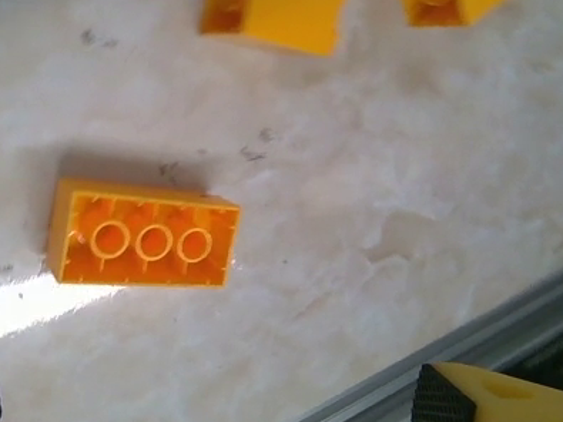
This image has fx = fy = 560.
Should you shift left or right to be lined up with the orange lego @ column 114, row 234? Tell me briefly.

left

How far back from the lens is the orange lego @ column 114, row 234, in inches? Tell me briefly.

About 7 inches.

